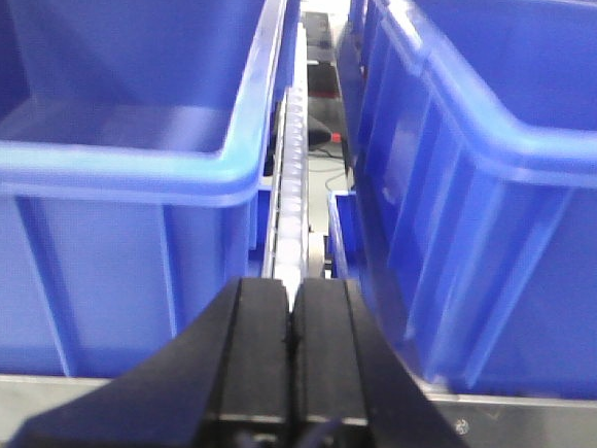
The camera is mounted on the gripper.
As far as I can tell, the point at x=508, y=93 is 22.4 in from the camera.
The point at x=171, y=167 lies at roughly 8.4 in from the camera.
Comparing the point at x=84, y=245 and the point at x=391, y=100, the more distant object is the point at x=391, y=100.
Relative to the camera, the point at x=397, y=102 sits at a depth of 15.7 in.
